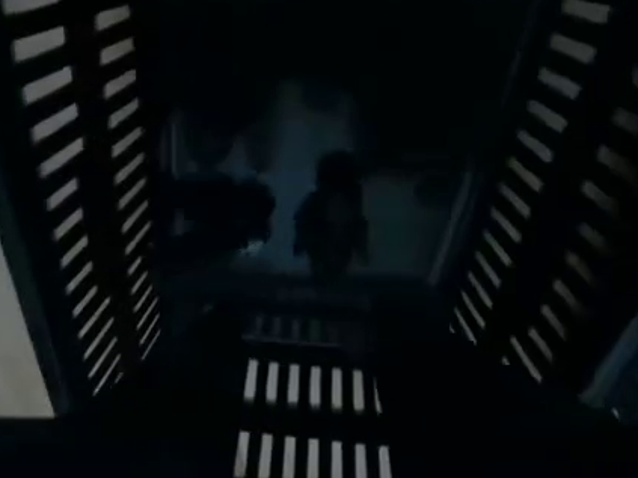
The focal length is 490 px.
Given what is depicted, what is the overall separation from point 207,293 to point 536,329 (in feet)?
0.292

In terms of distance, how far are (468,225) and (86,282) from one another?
9.9 cm

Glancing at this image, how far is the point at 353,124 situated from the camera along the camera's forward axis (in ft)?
0.403

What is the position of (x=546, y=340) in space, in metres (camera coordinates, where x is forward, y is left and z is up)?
(0.115, -0.050, -0.022)

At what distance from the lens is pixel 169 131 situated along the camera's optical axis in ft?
0.397

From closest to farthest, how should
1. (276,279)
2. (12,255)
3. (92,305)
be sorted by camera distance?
1. (12,255)
2. (92,305)
3. (276,279)

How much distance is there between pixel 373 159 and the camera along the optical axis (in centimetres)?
12.9

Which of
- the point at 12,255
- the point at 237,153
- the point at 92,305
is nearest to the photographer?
the point at 12,255

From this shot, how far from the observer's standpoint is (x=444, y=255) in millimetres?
147

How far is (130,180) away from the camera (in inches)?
4.19

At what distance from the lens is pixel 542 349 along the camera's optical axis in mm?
116

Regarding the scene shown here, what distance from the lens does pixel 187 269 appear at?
144 mm

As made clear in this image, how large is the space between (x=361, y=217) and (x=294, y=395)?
0.059 metres

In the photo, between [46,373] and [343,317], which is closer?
[46,373]

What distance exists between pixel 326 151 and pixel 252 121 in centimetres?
2.0

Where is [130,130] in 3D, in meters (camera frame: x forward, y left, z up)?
(0.102, 0.041, 0.024)

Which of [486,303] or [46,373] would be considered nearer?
[46,373]

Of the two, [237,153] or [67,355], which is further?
[237,153]

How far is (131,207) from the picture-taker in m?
0.110

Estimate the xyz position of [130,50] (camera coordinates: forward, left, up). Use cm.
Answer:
(10.0, 4.0, 4.0)

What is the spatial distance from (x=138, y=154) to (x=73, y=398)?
5.5cm

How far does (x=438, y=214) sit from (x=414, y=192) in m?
0.010

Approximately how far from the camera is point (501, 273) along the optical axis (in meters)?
0.130
